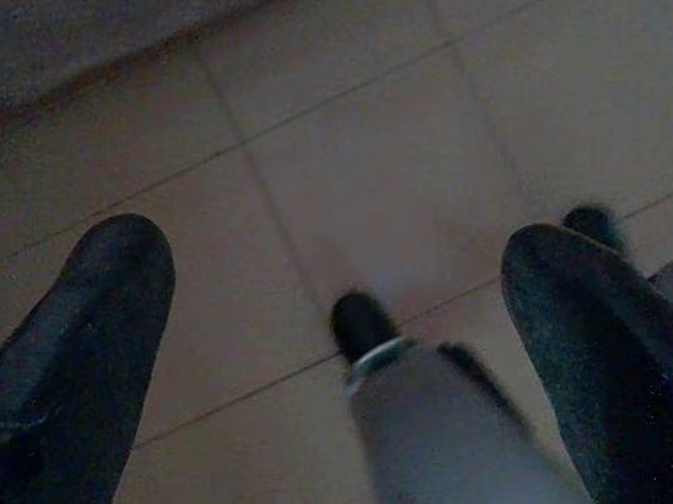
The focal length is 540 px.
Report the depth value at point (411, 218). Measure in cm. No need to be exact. About 66 cm from the camera.
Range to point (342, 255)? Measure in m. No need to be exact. 0.67 m or so.
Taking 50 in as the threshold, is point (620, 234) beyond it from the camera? No
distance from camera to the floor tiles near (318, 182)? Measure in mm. The depth is 662 mm.
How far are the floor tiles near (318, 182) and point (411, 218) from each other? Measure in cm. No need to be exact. Roughly 12 cm.
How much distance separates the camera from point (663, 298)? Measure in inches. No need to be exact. It's about 3 in away.
